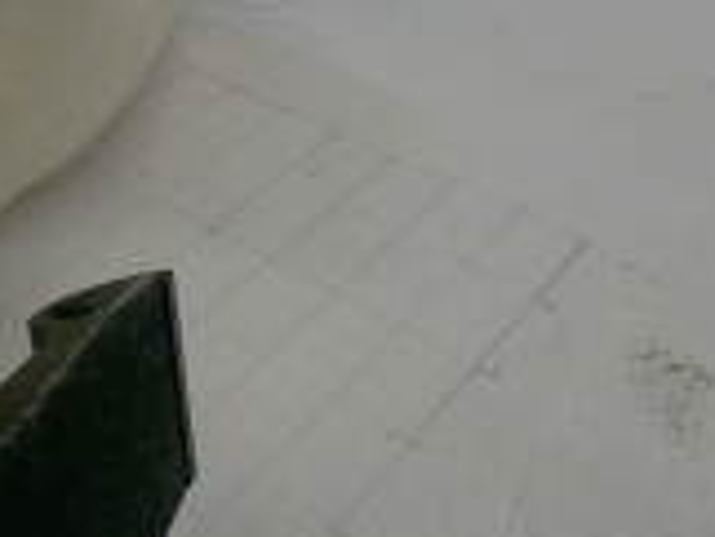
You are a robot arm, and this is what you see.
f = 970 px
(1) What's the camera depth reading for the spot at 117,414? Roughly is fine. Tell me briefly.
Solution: Approximately 9 cm.
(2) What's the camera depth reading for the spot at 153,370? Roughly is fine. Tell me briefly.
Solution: Approximately 10 cm.
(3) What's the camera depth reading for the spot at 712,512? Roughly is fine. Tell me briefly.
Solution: Approximately 17 cm.
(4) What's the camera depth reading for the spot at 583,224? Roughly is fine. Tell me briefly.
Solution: Approximately 23 cm.
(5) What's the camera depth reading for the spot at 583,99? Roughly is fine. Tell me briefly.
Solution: Approximately 27 cm.
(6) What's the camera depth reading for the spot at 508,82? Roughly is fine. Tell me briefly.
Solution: Approximately 28 cm.
